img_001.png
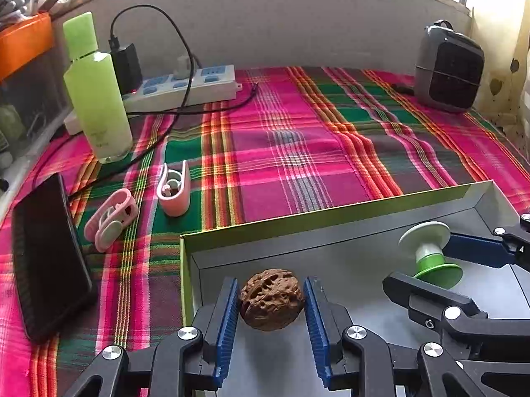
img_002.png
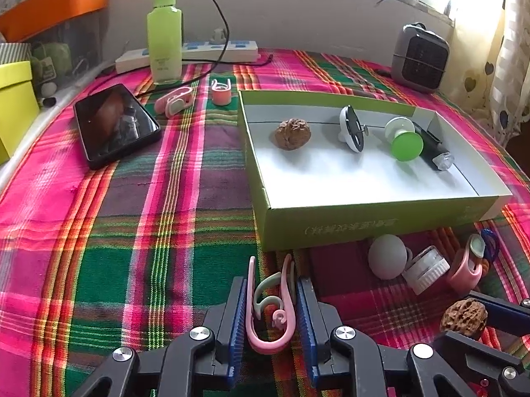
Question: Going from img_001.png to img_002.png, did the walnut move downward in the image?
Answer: No

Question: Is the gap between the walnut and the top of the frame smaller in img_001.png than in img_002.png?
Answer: No

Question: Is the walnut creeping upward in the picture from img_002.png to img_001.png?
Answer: No

